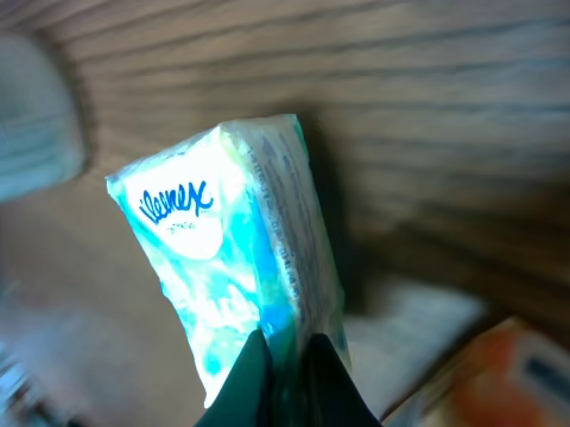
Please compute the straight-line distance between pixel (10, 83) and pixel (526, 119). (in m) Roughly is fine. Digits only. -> 0.17
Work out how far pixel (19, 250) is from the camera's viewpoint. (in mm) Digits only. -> 322
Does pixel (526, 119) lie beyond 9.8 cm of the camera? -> No.
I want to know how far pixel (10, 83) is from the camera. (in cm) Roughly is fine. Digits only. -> 14
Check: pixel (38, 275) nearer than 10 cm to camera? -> No.
